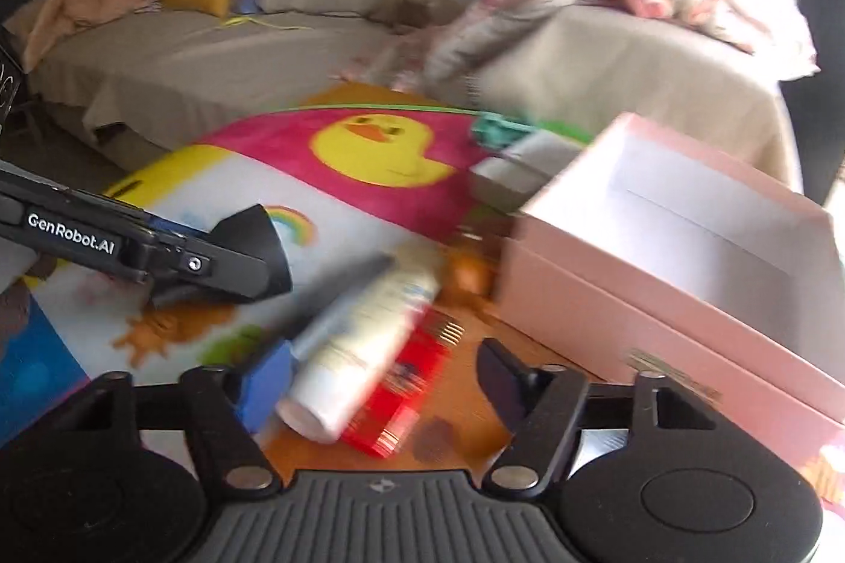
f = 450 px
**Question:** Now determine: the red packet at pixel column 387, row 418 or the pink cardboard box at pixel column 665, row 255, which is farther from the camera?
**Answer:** pink cardboard box

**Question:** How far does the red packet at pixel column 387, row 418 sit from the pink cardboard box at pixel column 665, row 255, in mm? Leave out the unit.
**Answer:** 227

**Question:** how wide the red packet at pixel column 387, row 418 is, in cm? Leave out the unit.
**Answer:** 1.9

